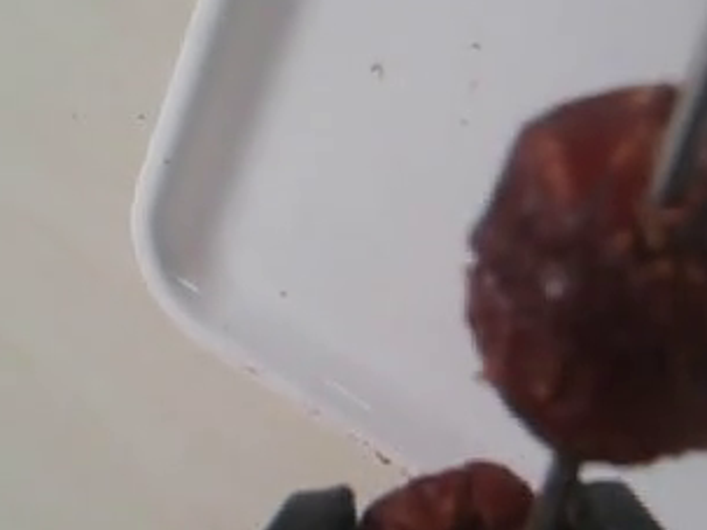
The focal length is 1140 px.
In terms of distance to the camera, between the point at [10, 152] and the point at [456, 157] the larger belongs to the point at [10, 152].
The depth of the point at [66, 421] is 0.340 metres.
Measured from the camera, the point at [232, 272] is 0.290 metres away.
